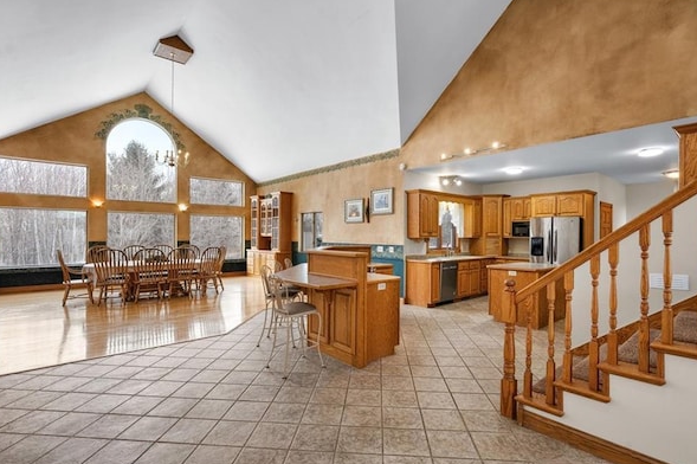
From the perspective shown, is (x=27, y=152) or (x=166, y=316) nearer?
(x=166, y=316)

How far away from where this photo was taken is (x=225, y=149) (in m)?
9.72

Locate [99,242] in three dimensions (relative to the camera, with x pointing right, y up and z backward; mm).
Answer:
(-5925, -242, -8173)

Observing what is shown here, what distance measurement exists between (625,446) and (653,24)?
163 inches

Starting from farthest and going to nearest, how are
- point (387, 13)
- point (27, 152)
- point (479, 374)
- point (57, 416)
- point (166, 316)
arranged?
point (27, 152)
point (166, 316)
point (387, 13)
point (479, 374)
point (57, 416)

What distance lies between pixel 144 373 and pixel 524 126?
5352 millimetres

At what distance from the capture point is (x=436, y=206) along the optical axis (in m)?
6.75

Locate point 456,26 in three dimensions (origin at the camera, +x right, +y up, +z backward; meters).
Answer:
(1.48, 2.83, -4.79)

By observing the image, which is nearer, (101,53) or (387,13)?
(387,13)

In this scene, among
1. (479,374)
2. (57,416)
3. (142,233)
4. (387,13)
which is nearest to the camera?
(57,416)

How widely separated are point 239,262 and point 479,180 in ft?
23.4

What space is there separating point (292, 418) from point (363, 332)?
1156mm

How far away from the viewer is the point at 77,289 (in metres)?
7.72

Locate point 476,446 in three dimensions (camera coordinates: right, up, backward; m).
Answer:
(0.80, -1.34, -2.12)

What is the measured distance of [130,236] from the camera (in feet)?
28.4

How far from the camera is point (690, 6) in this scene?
3.42m

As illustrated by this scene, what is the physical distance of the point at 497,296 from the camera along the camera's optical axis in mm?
5281

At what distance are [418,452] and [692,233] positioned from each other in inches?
108

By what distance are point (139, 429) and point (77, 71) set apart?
6.25 metres

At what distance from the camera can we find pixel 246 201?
10.6 m

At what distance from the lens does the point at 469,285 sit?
6.94 metres

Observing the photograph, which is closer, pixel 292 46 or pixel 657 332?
pixel 657 332

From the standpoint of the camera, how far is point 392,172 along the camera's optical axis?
6758 millimetres
